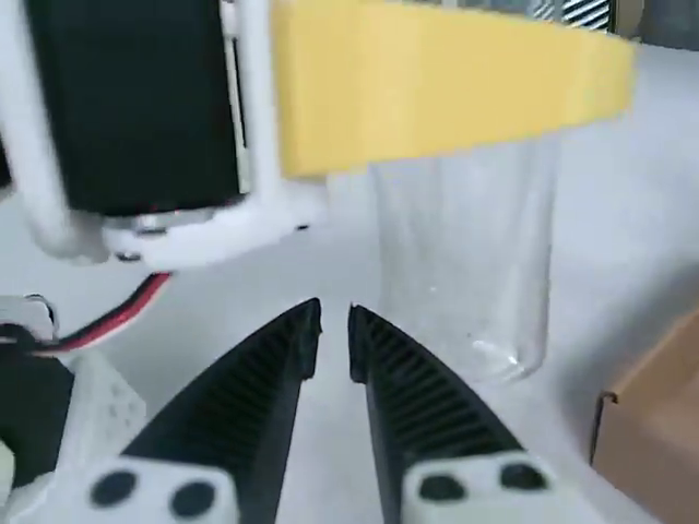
**Question:** Determine whether the spot at 634,120 is located at a distance greater than 0.3m from the camera. (Y/N)
**Answer:** Y

**Question:** Give me the depth of the spot at 293,73. Answer in m. Reply in plain English.
**Answer:** Approximately 0.073m.

**Question:** Need to know if the spot at 616,162 is further from the camera than the spot at 371,507. (Y/N)
**Answer:** Y

**Question:** What depth would a depth sensor at the camera report for the spot at 477,357? Answer in m. Reply in plain English.
**Answer:** Somewhere near 0.265m.

**Question:** What distance is the spot at 221,199 from the camera at? Answer in m. Reply in plain English.
**Answer:** It's 0.077m away.

**Question:** Checking: how far is the spot at 271,314 from my camera right now? Answer in m. Reply in plain English.
**Answer:** The depth is 0.317m.

